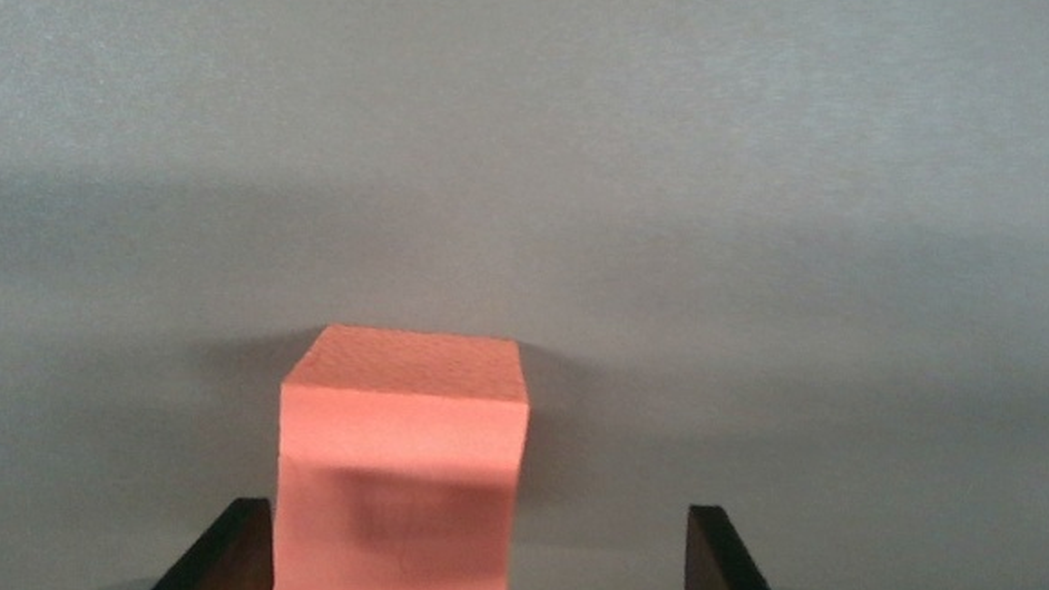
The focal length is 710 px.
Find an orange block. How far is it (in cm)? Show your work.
Pixel: (403, 423)
Opposite edges: (280, 473), (515, 488)
Apparent size = sqrt((515 - 280)**2 + (488 - 473)**2) = 235 px
True size ~ 5.5 cm
Depth = focal length * true size / apparent size = 710 * 5.5 / 235 = 16.6 cm
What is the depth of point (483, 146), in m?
0.212
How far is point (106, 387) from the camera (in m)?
0.216
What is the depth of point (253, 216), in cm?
21.1
